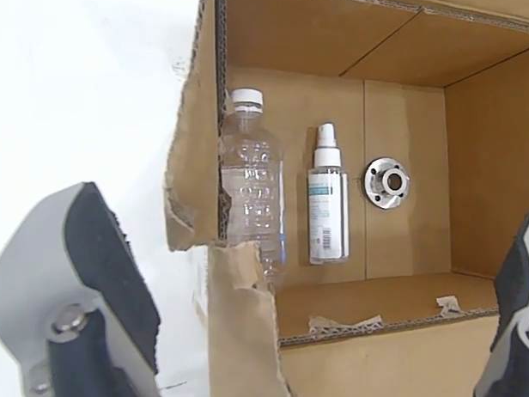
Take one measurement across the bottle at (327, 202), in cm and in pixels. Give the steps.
Real size ≈ 13.8 cm
Edge pixels: (325, 123), (329, 262)
Size in the image = √((329 − 325)² + (262 − 123)²) = 139 px
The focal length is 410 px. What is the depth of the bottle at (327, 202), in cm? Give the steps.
Depth = focal length × real size ÷ size in the image = 410 × 13.8 ÷ 139 = 40.7 cm
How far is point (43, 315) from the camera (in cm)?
7.8
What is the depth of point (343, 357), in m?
0.264
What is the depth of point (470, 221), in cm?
46.5
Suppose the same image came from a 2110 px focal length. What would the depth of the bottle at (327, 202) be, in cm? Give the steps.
Depth = focal length × real size ÷ size in the image = 2110 × 13.8 ÷ 139 = 209.5 cm
